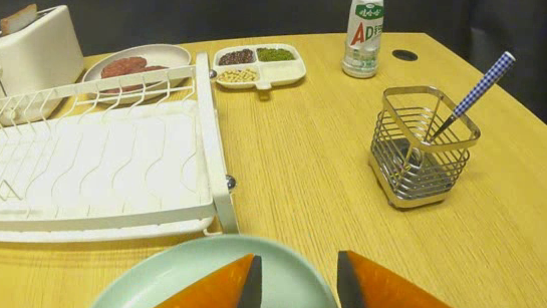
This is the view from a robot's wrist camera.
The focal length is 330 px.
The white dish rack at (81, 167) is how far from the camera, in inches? 14.0 in
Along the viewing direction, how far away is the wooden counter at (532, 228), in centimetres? 26.5 cm
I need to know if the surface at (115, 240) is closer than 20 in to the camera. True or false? true
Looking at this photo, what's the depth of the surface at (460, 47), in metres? 0.897 m
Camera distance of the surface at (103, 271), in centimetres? 25.5 cm
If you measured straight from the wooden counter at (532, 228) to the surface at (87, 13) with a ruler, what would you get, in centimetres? 95.5 cm
